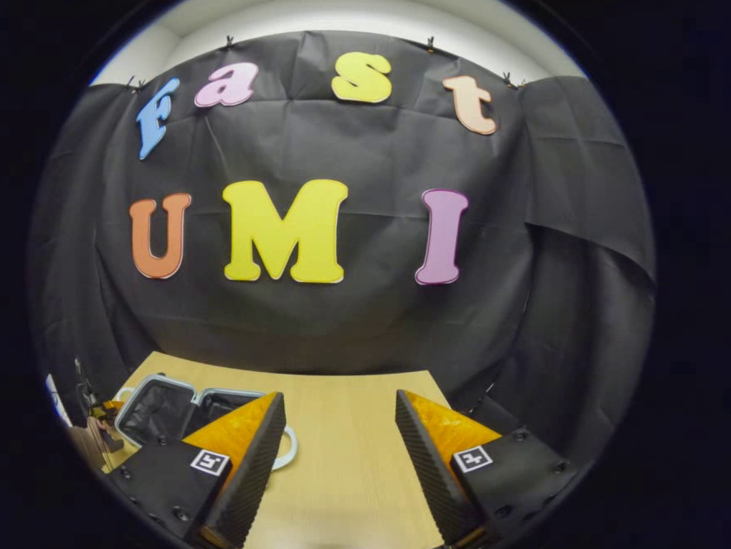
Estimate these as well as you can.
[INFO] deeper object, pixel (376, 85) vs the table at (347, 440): pixel (376, 85)
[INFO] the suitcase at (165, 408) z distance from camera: 0.464 m
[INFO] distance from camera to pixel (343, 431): 0.563 m
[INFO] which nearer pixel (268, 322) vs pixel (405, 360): pixel (268, 322)
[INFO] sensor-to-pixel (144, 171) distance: 0.596 m
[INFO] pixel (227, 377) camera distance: 0.706 m
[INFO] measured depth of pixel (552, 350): 0.785 m
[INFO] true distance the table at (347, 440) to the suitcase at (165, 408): 0.516 m
